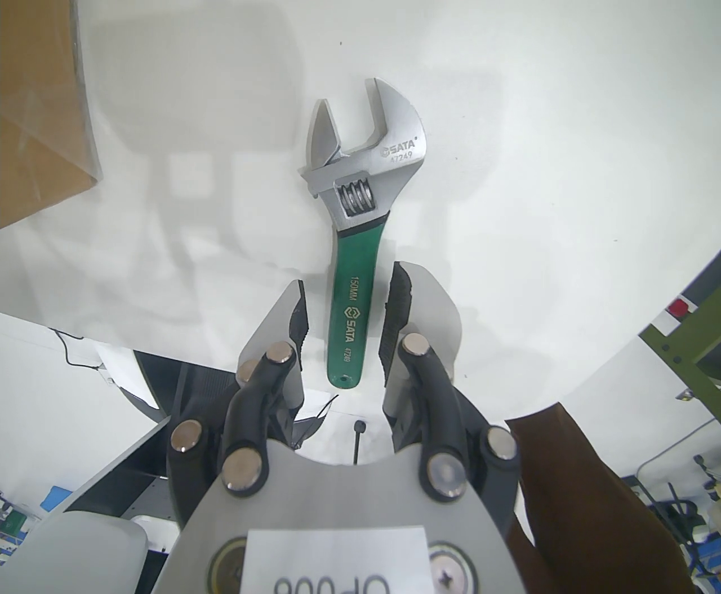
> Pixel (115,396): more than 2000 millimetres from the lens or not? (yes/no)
no
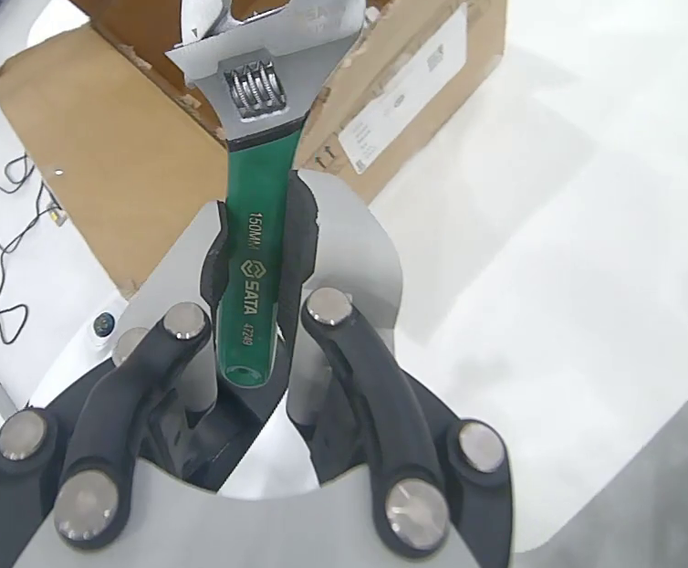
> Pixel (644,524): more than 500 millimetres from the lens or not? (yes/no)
yes
